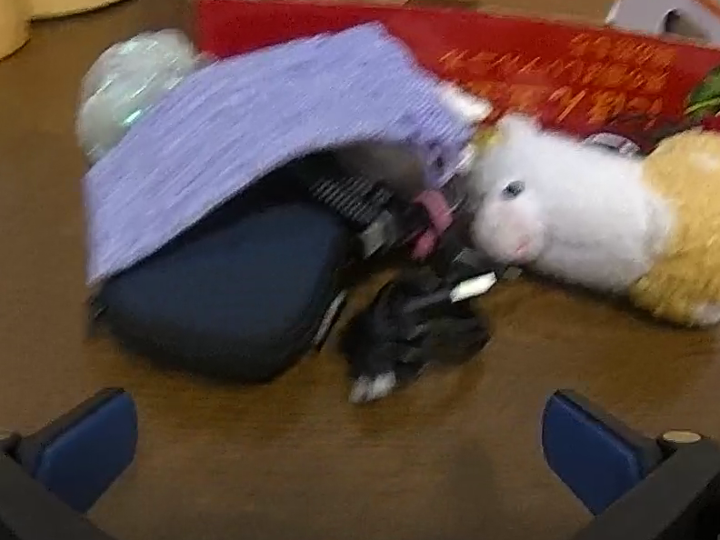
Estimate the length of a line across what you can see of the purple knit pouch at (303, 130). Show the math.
Physical size ≈ 14.2 cm
Endpoints: (84, 194), (439, 91)
Size in pixels = √((439 - 84)² + (194 - 91)²) = 370 px
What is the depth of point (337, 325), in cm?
23.2
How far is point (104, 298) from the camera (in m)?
0.200
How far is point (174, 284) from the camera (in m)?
0.201
